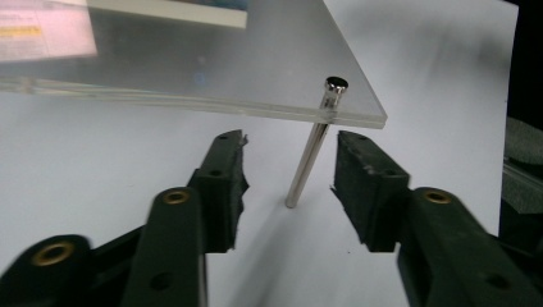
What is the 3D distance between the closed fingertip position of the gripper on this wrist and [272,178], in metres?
0.046

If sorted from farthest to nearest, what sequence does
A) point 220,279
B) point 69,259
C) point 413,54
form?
point 413,54
point 220,279
point 69,259

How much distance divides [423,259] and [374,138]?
12.9 cm

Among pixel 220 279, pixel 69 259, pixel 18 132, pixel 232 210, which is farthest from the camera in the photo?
pixel 18 132

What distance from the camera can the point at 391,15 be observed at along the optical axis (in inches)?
11.73

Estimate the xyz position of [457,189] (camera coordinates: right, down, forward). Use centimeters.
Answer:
(11.6, 2.2, 17.1)

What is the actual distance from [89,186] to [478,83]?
1.004ft

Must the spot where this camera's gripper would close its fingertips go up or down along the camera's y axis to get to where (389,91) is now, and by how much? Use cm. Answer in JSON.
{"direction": "up", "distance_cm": 5.1}

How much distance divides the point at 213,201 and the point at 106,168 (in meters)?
0.102

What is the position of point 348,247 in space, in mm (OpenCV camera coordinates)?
(39, 47, 139)

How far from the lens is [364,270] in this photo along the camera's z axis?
134mm

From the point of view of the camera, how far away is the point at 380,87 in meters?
0.220

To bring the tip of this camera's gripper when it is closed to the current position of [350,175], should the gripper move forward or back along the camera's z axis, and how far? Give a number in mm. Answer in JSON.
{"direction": "back", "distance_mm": 24}

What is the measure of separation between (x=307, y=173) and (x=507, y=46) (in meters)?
0.325

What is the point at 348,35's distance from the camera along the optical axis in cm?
26.0

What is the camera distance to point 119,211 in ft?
0.430

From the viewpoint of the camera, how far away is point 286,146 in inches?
6.69

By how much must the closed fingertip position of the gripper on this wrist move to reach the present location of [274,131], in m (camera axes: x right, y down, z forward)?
(-0.008, -0.016, 0.064)

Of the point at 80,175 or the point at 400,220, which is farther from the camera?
the point at 80,175

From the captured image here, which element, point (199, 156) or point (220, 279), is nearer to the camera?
point (220, 279)

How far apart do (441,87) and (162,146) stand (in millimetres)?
225

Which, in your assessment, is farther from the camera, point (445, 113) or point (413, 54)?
point (413, 54)

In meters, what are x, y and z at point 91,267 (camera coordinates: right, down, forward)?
(-0.034, 0.021, 0.052)

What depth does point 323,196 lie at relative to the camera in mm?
154

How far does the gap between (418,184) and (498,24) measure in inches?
11.76

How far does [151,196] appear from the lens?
0.453 ft

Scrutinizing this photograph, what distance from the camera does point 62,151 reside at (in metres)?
0.144
